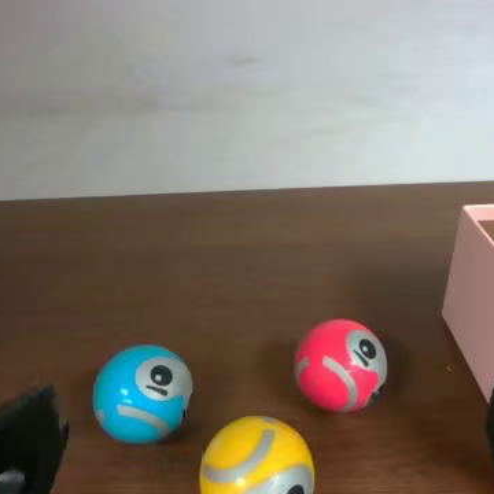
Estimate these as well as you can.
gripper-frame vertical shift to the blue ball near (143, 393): 4.4 inches down
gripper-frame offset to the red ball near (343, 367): 1.5 inches right, 4.3 inches down, 5.4 inches forward
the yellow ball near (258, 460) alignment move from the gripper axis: 0.4 inches left, 4.3 inches down
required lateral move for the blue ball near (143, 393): left
